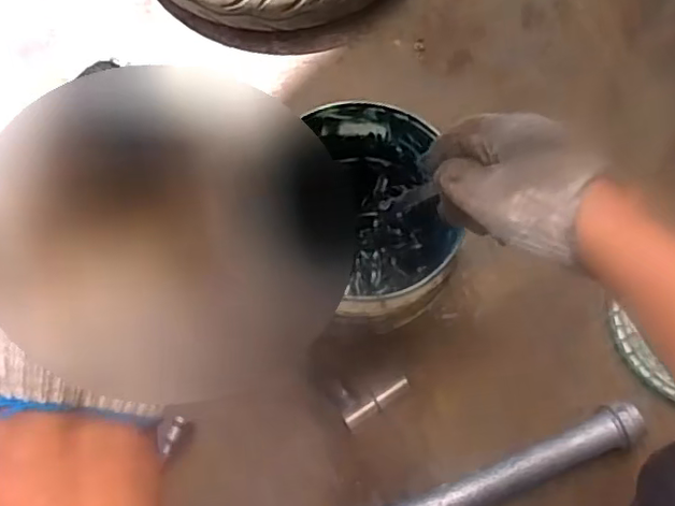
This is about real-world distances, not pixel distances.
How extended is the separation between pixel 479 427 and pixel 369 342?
0.489 ft

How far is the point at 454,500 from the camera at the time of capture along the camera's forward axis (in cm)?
61.1

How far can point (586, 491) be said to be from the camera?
66.0cm

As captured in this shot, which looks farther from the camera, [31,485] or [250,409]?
[250,409]

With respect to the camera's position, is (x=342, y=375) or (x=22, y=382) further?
(x=342, y=375)

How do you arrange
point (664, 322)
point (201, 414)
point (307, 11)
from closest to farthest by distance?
point (664, 322)
point (201, 414)
point (307, 11)

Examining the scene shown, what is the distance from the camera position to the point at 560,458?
24.71 inches

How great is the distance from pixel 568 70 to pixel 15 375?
2.670 feet

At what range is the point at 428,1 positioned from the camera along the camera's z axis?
888 mm

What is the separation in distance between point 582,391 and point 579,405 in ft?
0.053

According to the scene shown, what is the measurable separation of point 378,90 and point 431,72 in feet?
0.259

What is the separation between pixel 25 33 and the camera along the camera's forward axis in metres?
0.866

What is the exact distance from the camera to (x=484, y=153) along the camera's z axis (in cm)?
42.1

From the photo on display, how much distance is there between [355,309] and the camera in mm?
549

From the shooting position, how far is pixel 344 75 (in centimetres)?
82.8

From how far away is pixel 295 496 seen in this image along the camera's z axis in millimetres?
643

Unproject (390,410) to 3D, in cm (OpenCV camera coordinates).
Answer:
(5.7, 17.0, 68.2)

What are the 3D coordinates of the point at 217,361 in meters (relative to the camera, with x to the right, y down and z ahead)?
(-0.127, 0.115, 0.670)

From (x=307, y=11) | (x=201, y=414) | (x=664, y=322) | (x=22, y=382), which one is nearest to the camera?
(x=22, y=382)

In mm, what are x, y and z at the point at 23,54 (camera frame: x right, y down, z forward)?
(-420, -265, 851)

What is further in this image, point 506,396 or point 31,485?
point 506,396

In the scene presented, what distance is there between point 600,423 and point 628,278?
0.353 meters

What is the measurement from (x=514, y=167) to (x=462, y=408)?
1.223ft
